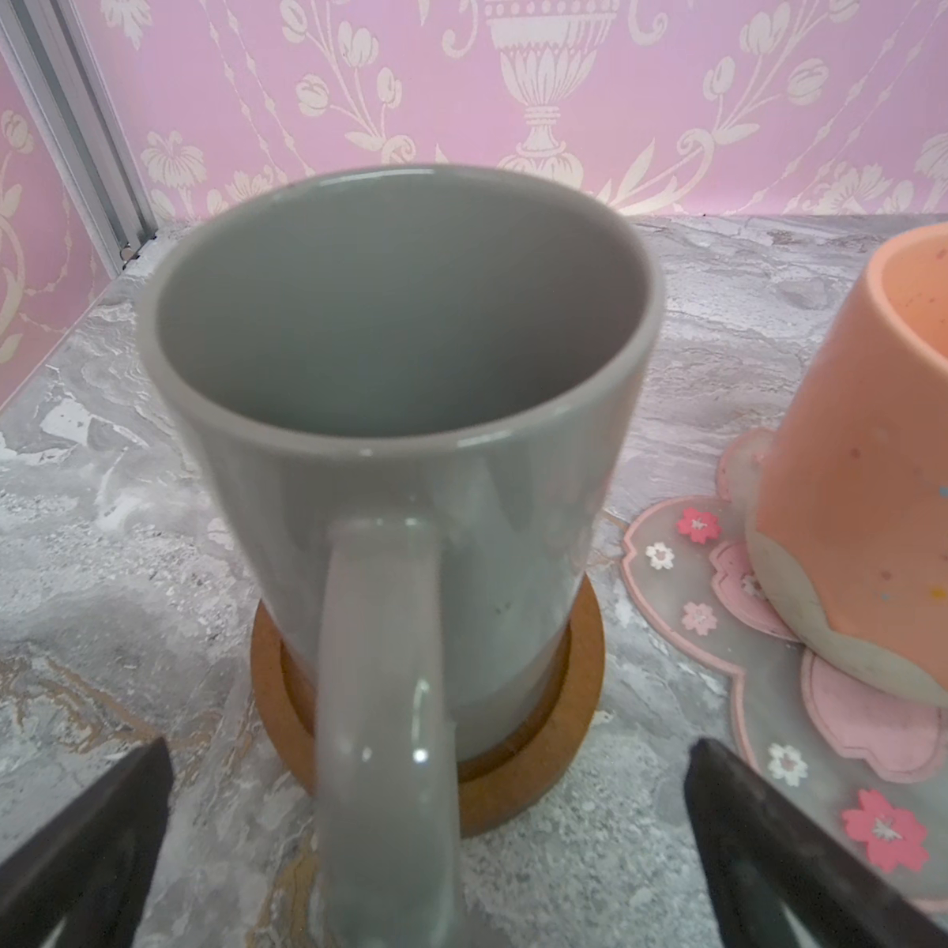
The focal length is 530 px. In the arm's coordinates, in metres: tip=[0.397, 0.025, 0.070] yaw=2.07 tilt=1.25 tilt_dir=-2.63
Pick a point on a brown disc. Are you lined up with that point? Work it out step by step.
Brown disc: pixel (504, 778)
Where the gripper would land, going straight down: (427, 767)
Offset right in the image: about 0.018 m
Offset up in the image: about 0.012 m (as if seen from straight overhead; perspective puts the point's pixel below the landing spot)
Image right, in the arm's axes = (cos(yaw), sin(yaw)) = (cos(2.07), sin(2.07)) = (-0.479, 0.878)
Image up, in the arm's axes = (-sin(yaw), cos(yaw)) = (-0.878, -0.479)
Move = offset right * image right + offset up * image up = 0.018 * (-0.479, 0.878) + 0.012 * (-0.878, -0.479) = (-0.019, 0.010) m
Goal = tip + move = (0.397, 0.025) + (-0.019, 0.010) = (0.378, 0.035) m
Length of the move = sqrt((-0.019)^2 + 0.010^2) = 0.021 m
Lined up (within 0.02 m)? 0.021 >= 0.02, so no
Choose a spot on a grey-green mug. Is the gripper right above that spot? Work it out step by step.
Grey-green mug: pixel (398, 330)
Where the gripper would land, going straight down: (427, 767)
Offset right in the image: about -0.007 m
Offset up in the image: about 0.081 m
Image right, in the arm's axes = (cos(yaw), sin(yaw)) = (cos(2.07), sin(2.07)) = (-0.479, 0.878)
Image up, in the arm's axes = (-sin(yaw), cos(yaw)) = (-0.878, -0.479)
Move = offset right * image right + offset up * image up = -0.007 * (-0.479, 0.878) + 0.081 * (-0.878, -0.479) = (-0.068, -0.045) m
Goal = tip + move = (0.397, 0.025) + (-0.068, -0.045) = (0.329, -0.020) m
Length of the move = sqrt((-0.068)^2 + (-0.045)^2) = 0.082 m
Lined up (within 0.02 m)? 0.082 >= 0.02, so no
